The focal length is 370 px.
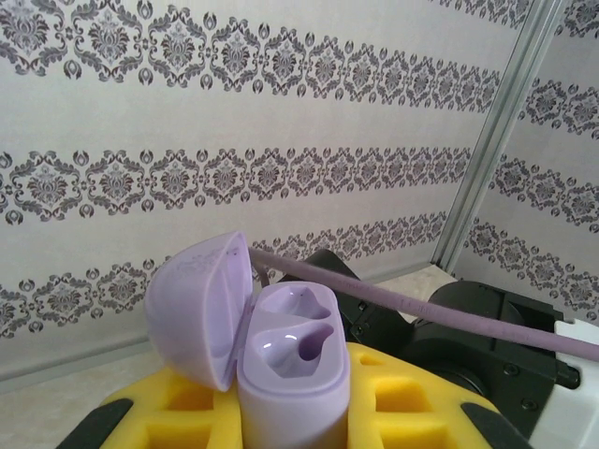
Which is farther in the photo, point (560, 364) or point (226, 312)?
point (560, 364)

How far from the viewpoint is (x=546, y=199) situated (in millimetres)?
630

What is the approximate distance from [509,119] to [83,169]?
0.673m

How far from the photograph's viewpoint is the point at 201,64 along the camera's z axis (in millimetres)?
366

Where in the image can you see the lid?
(201, 309)

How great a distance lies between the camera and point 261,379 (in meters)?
0.063

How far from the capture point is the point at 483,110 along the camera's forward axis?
0.654 m

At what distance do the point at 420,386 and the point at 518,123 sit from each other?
0.726m

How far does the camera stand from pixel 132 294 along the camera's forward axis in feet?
1.455

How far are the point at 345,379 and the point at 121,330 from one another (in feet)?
1.529

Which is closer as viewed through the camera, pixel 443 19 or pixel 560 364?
pixel 560 364

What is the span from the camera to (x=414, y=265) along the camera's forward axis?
76.5cm

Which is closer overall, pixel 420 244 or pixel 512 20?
pixel 512 20

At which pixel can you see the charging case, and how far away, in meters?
(285, 346), 0.076 meters

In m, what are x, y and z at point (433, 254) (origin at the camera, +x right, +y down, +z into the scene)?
(0.307, 0.060, 0.802)

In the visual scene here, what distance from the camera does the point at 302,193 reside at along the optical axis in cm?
51.7

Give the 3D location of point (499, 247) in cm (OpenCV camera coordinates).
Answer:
(39.9, 3.8, 70.8)

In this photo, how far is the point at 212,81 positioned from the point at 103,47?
0.104 m

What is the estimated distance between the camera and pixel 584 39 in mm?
558
